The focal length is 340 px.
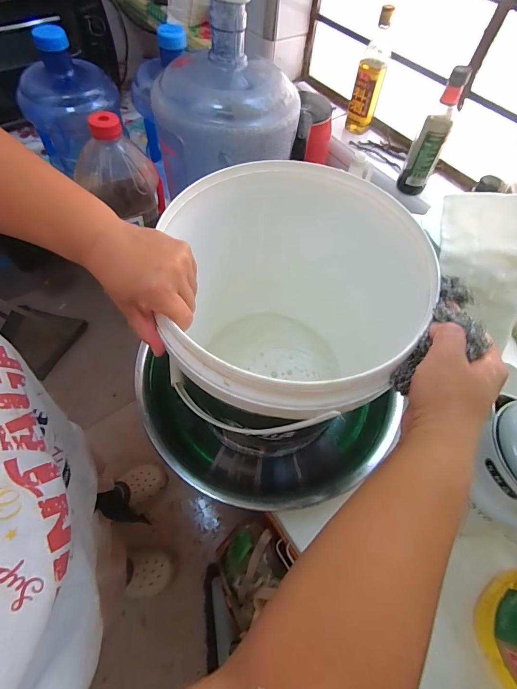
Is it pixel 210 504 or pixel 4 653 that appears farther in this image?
pixel 210 504

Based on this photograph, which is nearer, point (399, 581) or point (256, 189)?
point (399, 581)

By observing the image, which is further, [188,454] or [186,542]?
[186,542]

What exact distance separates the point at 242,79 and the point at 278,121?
3.31 inches

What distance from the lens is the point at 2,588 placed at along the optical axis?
0.199 meters

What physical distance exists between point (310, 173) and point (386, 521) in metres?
0.388

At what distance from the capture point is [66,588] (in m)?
0.297

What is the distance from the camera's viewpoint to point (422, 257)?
0.527 meters

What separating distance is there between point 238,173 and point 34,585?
1.380 ft

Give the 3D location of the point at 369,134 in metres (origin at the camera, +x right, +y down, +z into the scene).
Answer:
(0.290, -0.558, 0.846)

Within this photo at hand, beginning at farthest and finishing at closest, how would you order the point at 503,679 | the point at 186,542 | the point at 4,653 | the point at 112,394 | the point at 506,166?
the point at 112,394, the point at 186,542, the point at 506,166, the point at 503,679, the point at 4,653

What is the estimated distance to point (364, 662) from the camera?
0.678 feet

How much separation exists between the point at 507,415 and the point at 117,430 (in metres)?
1.340

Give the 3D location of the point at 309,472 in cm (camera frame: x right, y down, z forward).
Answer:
(8.2, 19.9, 58.3)

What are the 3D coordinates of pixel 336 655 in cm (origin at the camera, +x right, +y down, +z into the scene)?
(4.3, 16.7, 21.0)

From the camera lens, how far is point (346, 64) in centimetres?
90.7

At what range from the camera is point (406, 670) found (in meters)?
0.211

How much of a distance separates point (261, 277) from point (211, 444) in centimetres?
30.9

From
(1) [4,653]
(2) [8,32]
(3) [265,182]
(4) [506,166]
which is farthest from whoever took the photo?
(2) [8,32]

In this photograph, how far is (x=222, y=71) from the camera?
50.0 cm

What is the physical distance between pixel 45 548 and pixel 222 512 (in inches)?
45.58

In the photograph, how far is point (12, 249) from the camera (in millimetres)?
1309

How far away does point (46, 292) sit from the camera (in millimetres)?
1575
